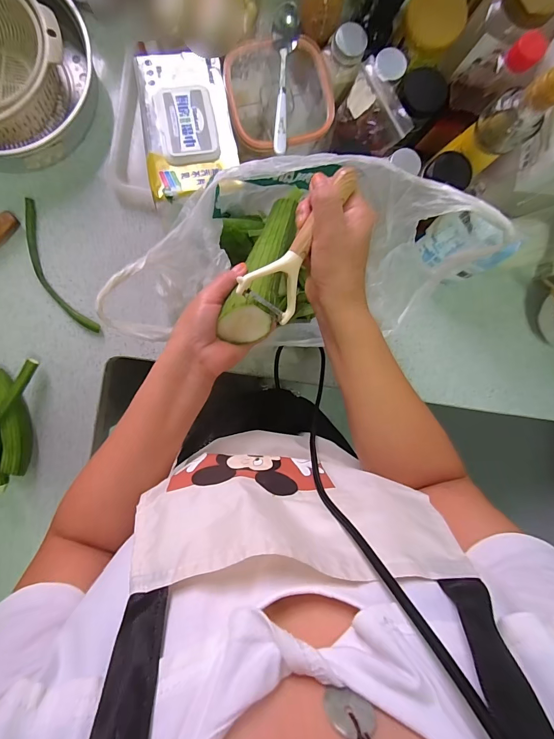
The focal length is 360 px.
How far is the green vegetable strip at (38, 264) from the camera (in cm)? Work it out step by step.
Edge pixels: (25, 197), (96, 334)
Physical size ≈ 22.5 cm
Size in the image = sqrt((96 - 25)^2 + (334 - 197)^2) = 154 px
Depth = focal length * physical size / size in the image = 360 * 22.5 / 154 = 52.6 cm
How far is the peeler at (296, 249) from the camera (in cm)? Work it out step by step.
Edge pixels: (352, 169), (280, 324)
Physical size ≈ 15.5 cm
Size in the image = sqrt((352 - 280)^2 + (324 - 169)^2) = 171 px
Depth = focal length * physical size / size in the image = 360 * 15.5 / 171 = 32.6 cm
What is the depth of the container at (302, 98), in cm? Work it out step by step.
Edge pixels: (268, 38), (268, 157)
Physical size ≈ 17.0 cm
Size in the image = 157 - 38 = 119 px
Depth = focal length * physical size / size in the image = 360 * 17.0 / 119 = 51.4 cm
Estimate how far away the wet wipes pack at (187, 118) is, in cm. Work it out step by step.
Edge pixels: (172, 53), (189, 195)
Physical size ≈ 18.3 cm
Size in the image = sqrt((189 - 172)^2 + (195 - 53)^2) = 143 px
Depth = focal length * physical size / size in the image = 360 * 18.3 / 143 = 46.1 cm
